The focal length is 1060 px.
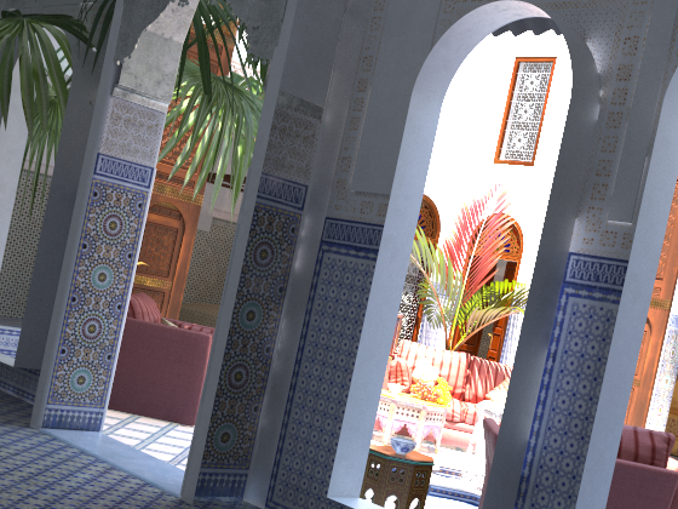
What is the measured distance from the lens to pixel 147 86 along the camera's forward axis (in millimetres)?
4772

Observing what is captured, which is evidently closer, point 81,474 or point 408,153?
point 408,153

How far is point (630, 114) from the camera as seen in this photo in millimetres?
3044

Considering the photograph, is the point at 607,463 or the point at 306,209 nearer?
the point at 607,463

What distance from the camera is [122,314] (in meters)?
4.85

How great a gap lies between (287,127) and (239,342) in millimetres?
804

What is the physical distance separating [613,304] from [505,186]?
5.80 m

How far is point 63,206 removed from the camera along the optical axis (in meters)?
5.28

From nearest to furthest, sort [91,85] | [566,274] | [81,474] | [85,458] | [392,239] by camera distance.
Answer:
[566,274] < [392,239] < [81,474] < [85,458] < [91,85]

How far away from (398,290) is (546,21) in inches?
55.2

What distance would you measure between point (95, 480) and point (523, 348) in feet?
5.67

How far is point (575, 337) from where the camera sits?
9.99ft

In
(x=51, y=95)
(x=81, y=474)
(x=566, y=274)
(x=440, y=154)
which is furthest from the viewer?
(x=440, y=154)

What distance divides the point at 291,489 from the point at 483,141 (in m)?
6.33

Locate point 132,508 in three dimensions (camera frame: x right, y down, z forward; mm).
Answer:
(-683, 846, 3559)

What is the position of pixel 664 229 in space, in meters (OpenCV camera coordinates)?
(0.90, -0.07, 2.88)

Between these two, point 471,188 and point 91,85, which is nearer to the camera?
point 91,85

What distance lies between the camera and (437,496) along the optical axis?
550cm

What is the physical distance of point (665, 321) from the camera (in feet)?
25.9

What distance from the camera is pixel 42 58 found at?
5.76m

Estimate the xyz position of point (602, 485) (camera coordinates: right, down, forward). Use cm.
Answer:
(73, 64, 284)

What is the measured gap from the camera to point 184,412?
6.04 m

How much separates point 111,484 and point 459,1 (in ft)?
6.86
